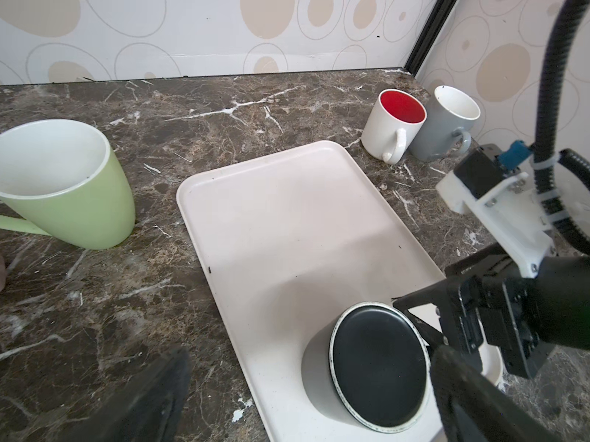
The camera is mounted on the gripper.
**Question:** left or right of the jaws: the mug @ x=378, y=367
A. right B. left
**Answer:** A

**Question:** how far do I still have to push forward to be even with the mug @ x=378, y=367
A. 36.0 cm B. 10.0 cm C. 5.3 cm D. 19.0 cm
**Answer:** C

